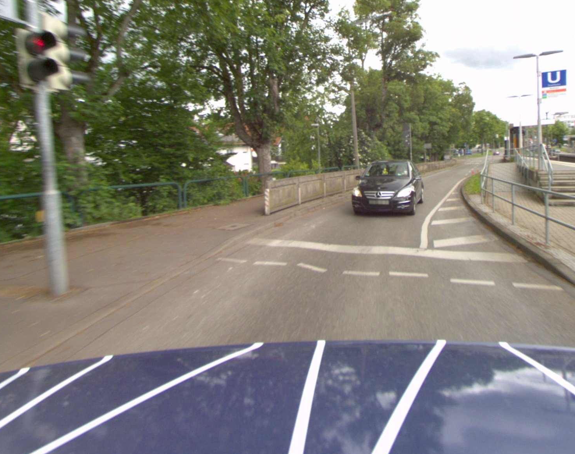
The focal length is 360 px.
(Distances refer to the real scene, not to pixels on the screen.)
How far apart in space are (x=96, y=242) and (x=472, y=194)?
40.6 feet

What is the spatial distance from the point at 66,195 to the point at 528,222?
10171 millimetres

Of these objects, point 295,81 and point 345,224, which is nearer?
point 345,224

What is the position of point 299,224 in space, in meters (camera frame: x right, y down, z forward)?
(0.35, -0.09, 9.54)

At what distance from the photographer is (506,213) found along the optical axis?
9.12m

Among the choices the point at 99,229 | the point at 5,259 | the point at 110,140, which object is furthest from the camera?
the point at 110,140

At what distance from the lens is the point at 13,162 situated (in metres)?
8.40

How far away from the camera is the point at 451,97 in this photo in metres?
45.0

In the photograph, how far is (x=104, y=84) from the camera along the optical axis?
24.8 feet

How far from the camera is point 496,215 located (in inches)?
350

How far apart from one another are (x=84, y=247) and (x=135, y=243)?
0.85 metres

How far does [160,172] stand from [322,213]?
520 centimetres

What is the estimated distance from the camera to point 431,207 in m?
11.8

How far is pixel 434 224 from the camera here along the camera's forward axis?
28.5 feet

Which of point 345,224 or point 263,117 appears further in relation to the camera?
point 263,117

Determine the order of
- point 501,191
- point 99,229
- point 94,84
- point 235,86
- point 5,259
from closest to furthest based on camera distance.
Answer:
point 5,259 → point 94,84 → point 99,229 → point 501,191 → point 235,86

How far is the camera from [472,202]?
37.5 ft

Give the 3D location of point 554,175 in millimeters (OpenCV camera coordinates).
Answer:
(8591, -1594, 10518)

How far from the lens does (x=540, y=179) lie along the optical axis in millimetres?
10657

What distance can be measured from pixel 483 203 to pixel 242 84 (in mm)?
10237

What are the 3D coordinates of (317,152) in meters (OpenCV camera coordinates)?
(2.29, -5.50, 25.54)

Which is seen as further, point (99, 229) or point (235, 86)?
point (235, 86)

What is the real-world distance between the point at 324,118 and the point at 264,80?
1356 cm
